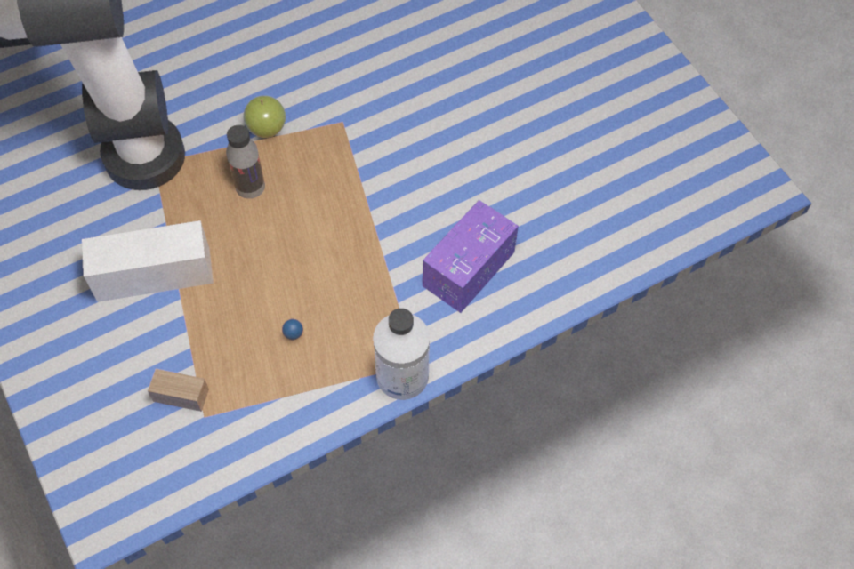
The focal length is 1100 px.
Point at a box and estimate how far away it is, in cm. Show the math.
Pixel: (469, 256)
Edge pixels: (434, 294), (504, 216)
Apparent span = sqrt((504 - 434)^2 + (294 - 216)^2) = 105 px
Real span: about 14.1 cm
Distance from the camera = focal length * real span / apparent span = 1100 * 14.1 / 105 = 147.7 cm
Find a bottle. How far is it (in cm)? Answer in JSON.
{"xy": [244, 163], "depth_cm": 150.5}
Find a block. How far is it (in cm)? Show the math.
Pixel: (178, 389)
Edge pixels: (150, 384), (206, 395)
Apparent span = sqrt((206 - 150)^2 + (395 - 384)^2) = 57 px
Real span: about 7.3 cm
Distance from the camera = focal length * real span / apparent span = 1100 * 7.3 / 57 = 140.9 cm
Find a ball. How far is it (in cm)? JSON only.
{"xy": [292, 329], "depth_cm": 145.1}
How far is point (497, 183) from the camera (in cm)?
159.7
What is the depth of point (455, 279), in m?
1.437
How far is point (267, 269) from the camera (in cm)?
152.5
